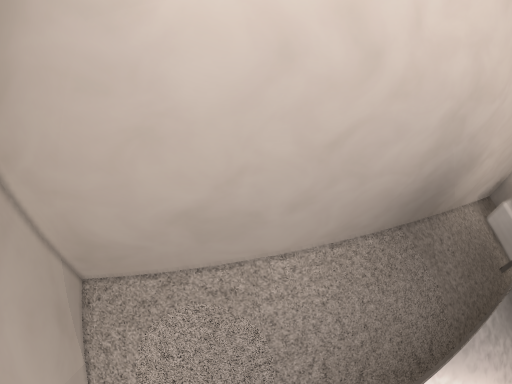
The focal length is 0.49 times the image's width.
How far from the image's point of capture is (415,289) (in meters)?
1.66

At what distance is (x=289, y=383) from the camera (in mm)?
1141

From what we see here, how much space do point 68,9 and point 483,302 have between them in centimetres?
335.0

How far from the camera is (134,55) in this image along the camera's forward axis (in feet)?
1.64

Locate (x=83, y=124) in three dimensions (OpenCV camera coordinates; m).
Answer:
(-0.492, -0.192, 0.588)

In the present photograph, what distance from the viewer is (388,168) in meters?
1.23

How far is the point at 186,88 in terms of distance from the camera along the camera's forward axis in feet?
2.03

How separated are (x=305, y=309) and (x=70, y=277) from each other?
1.44 meters

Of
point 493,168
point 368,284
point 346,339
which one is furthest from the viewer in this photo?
point 493,168

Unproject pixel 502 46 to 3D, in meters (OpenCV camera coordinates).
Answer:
(1.239, -0.731, 0.678)

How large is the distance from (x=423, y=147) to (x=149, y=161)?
1335 millimetres

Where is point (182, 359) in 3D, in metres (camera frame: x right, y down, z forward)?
(-0.403, 0.918, 1.138)

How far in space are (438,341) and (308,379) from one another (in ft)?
3.75

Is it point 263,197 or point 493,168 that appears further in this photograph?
point 493,168

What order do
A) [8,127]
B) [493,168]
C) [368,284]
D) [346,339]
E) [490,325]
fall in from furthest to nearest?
1. [493,168]
2. [368,284]
3. [346,339]
4. [490,325]
5. [8,127]

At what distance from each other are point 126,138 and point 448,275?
103.36 inches

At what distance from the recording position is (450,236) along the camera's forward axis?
2.12 meters

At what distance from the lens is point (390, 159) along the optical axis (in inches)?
45.75

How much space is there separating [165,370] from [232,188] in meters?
1.06

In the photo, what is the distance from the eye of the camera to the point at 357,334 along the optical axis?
54.57 inches

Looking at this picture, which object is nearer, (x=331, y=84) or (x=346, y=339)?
(x=331, y=84)

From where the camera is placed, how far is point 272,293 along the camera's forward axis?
4.926 feet
